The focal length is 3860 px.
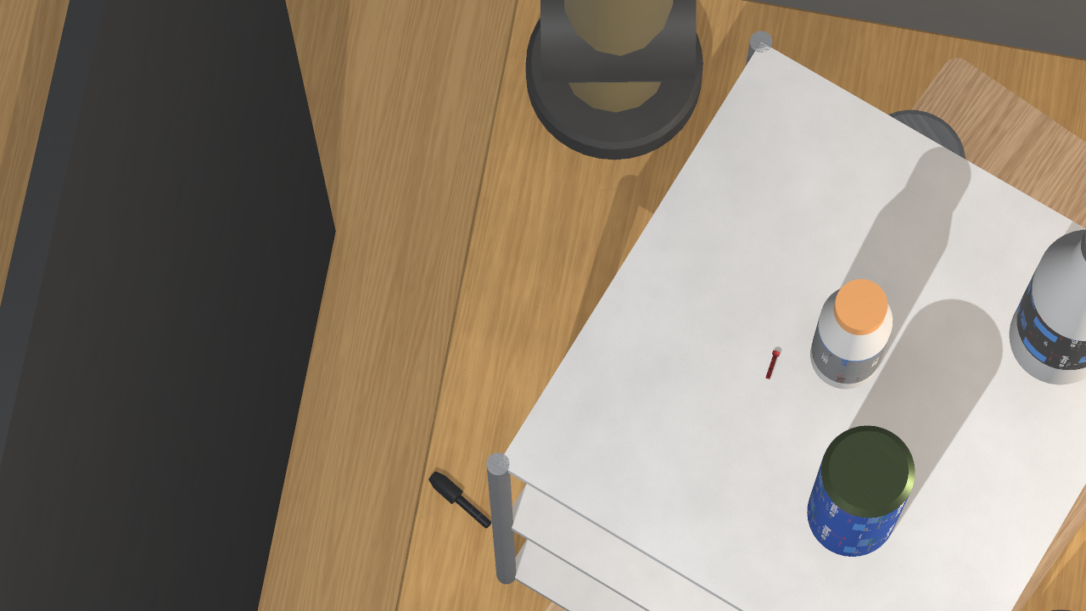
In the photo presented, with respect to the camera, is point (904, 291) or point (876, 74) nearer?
point (904, 291)

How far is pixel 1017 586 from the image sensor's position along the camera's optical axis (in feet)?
7.511

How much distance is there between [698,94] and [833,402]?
0.488 meters

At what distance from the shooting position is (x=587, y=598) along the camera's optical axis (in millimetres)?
2674

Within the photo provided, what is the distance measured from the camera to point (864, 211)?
234.4 cm

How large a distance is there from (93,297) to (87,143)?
150mm

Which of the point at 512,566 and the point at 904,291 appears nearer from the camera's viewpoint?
the point at 904,291

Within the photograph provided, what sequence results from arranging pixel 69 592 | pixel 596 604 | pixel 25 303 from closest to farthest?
pixel 25 303 → pixel 69 592 → pixel 596 604

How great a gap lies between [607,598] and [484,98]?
115.6cm

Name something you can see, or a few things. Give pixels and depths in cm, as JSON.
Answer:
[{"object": "plug", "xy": [456, 496], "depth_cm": 269.1}]

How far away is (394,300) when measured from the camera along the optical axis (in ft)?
12.157

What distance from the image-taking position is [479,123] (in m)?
3.747

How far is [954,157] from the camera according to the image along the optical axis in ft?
7.717

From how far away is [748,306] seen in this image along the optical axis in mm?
2330

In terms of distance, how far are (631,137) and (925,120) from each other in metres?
0.214

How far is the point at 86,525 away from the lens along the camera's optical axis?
2.509 m

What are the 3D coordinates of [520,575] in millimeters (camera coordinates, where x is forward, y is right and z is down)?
(2678, -16, 188)

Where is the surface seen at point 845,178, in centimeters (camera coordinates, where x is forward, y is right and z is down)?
(234.9, 18.4, -7.7)
